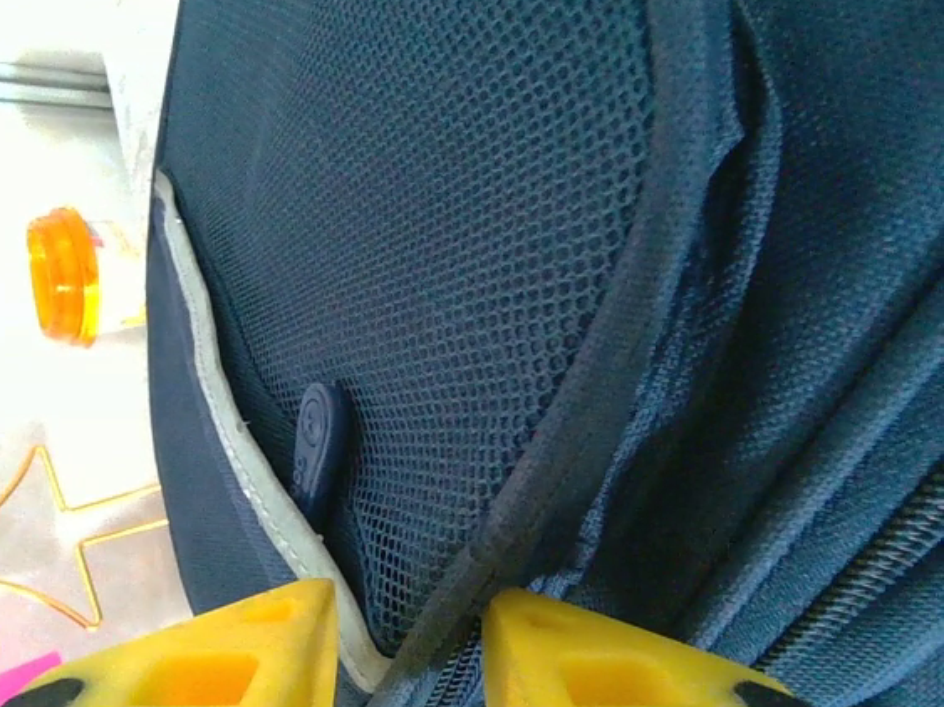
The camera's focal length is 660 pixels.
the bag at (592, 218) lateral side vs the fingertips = Right.
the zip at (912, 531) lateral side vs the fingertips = Right.
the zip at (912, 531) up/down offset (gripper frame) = Up 0.02 m.
